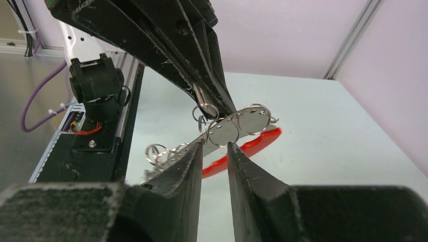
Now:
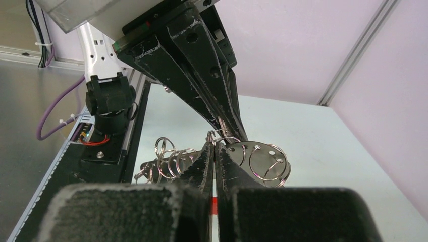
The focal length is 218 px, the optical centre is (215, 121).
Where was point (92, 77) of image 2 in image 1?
[72, 60]
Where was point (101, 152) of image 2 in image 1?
[93, 141]
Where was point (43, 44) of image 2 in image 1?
[26, 32]
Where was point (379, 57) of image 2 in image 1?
[391, 20]
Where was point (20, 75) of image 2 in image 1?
[7, 67]
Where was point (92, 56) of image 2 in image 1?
[69, 37]
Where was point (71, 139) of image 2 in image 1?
[63, 130]
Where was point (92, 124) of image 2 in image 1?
[84, 113]
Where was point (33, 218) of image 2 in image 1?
hidden
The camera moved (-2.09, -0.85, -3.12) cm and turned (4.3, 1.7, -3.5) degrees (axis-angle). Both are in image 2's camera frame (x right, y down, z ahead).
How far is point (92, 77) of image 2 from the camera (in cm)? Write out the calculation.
In image 1: (72, 60)
Lens distortion: small
With the camera's turn undone = (72, 60) rotated by (-4.3, -1.7, 3.5) degrees = (69, 68)
Disparity in x = 69 - 92 = -23 px
Pixels from centre = 69 - 215 = -146 px
Depth = (focal length * move right - pixels from centre * move ahead) / disparity = (218 * (-2.09) - (-146) * (-3.12)) / (-23) = (-455.62 - 455.52) / (-23) = -911.14 / (-23) = 39.6 cm
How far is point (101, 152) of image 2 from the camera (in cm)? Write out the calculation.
In image 1: (93, 141)
Lens distortion: small
With the camera's turn undone = (93, 141) rotated by (-4.3, -1.7, 3.5) degrees = (82, 150)
Disparity in x = 82 - 101 = -19 px
Pixels from centre = 82 - 215 = -133 px
Depth = (focal length * move right - pixels from centre * move ahead) / disparity = (218 * (-2.09) - (-133) * (-3.12)) / (-19) = (-455.62 - 414.96) / (-19) = -870.58 / (-19) = 45.8 cm
